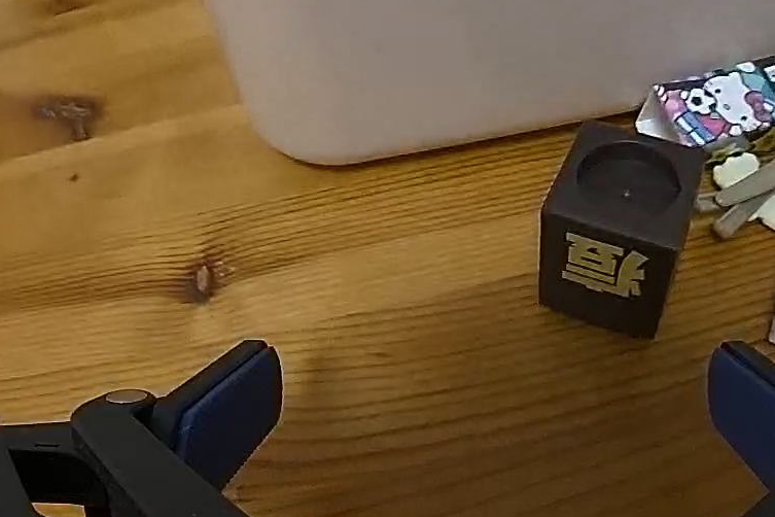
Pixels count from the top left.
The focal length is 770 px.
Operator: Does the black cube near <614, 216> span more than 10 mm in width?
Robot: yes
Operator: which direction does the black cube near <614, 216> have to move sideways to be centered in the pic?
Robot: left
